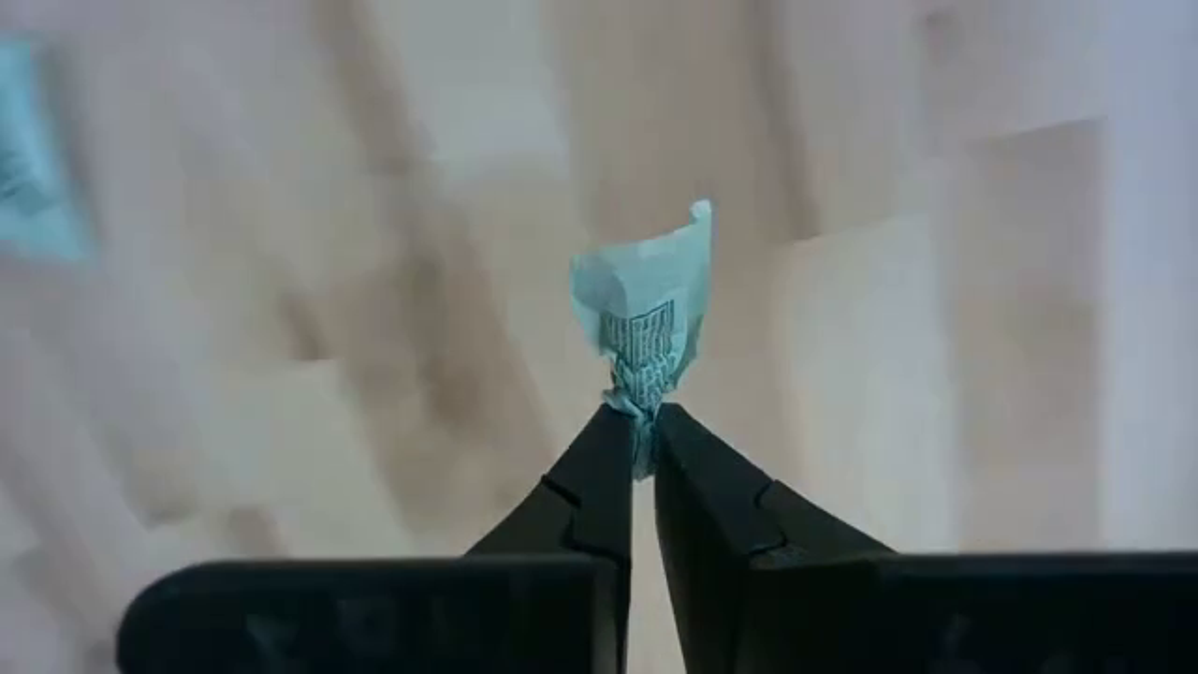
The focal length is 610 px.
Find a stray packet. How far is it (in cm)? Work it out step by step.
Location: (639, 281)
Edge pixels: (587, 335), (698, 341)
Size in pixels = sqrt((698 - 587)**2 + (341 - 335)**2) = 111 px
Real size ~ 2.0 cm
Depth = focal length * real size / size in pixels = 610 * 2.0 / 111 = 11.0 cm
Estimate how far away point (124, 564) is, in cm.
21.5
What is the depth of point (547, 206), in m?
0.168
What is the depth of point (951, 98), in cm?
15.3
